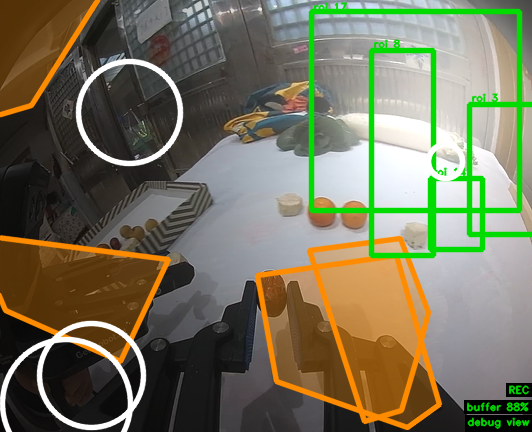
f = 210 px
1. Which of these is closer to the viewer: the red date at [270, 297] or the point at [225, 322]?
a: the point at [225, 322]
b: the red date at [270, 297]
a
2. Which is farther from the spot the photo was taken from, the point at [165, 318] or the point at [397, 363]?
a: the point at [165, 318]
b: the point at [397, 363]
a
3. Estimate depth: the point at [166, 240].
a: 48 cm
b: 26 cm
b
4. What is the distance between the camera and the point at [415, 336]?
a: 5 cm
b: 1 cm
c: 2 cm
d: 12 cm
d
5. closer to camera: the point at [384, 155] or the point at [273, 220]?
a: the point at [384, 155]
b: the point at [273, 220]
b
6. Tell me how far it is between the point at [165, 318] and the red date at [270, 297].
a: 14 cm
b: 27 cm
a
